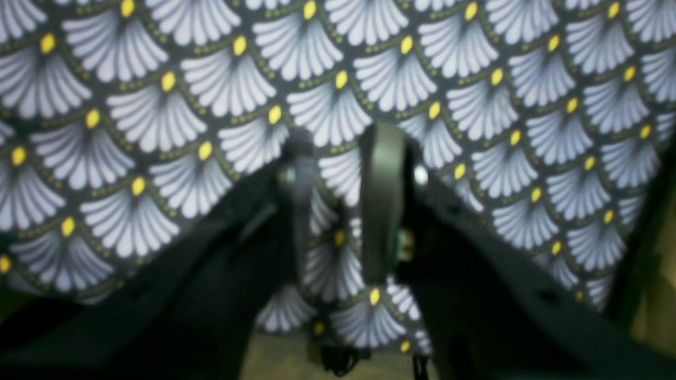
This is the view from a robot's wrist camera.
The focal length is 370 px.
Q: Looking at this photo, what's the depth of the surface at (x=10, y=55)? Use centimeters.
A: About 12.5 cm
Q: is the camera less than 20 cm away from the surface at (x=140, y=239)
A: Yep
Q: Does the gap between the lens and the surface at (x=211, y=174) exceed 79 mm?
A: Yep
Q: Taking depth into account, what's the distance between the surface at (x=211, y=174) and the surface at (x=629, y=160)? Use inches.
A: About 7.1 in
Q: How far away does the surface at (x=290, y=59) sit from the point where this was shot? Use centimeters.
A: About 13.9 cm
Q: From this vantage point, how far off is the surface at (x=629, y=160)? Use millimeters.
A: About 165 mm
